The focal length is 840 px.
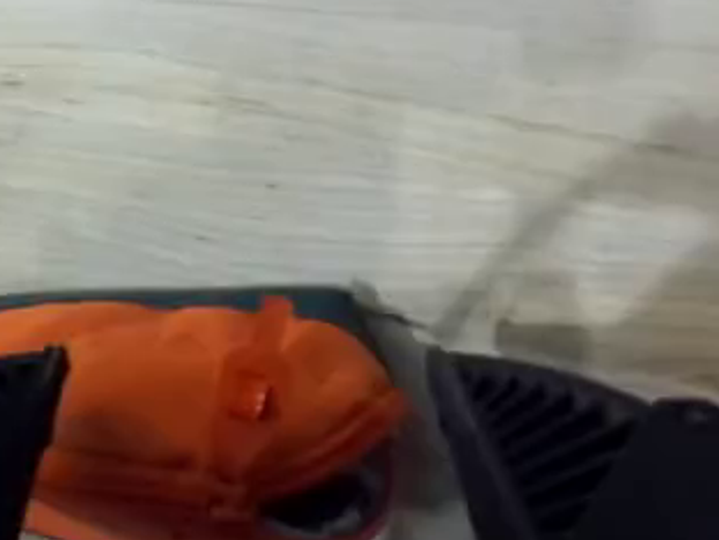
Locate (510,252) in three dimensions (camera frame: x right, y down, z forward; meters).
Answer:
(0.044, -0.005, 0.264)

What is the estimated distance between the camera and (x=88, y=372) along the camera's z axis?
0.23m

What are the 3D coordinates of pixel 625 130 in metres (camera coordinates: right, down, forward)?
(0.074, -0.040, 0.254)

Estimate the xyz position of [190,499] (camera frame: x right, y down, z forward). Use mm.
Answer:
(-44, 59, 212)

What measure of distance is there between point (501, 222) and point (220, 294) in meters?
0.10

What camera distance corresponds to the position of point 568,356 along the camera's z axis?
25.9 cm

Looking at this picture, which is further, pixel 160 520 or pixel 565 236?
pixel 565 236

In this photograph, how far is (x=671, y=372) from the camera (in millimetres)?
251

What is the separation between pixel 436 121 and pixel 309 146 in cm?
4.3

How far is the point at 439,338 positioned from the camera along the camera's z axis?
0.27 meters

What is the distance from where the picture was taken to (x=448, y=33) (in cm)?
27.0

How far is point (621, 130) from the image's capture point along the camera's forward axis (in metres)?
0.26

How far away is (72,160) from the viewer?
314mm

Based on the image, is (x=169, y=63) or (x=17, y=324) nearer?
(x=17, y=324)

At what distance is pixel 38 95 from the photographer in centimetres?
31.8

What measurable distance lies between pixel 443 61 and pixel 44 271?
0.554 feet

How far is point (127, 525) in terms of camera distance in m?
0.22

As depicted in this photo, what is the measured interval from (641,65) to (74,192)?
19.9cm

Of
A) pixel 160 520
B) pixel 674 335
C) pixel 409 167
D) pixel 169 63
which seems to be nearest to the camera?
pixel 160 520

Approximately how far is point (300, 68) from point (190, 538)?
0.512ft

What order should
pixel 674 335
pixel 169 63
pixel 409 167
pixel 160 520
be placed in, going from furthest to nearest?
1. pixel 169 63
2. pixel 409 167
3. pixel 674 335
4. pixel 160 520

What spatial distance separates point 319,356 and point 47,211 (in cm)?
14.9

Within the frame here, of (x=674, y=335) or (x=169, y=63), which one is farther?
(x=169, y=63)
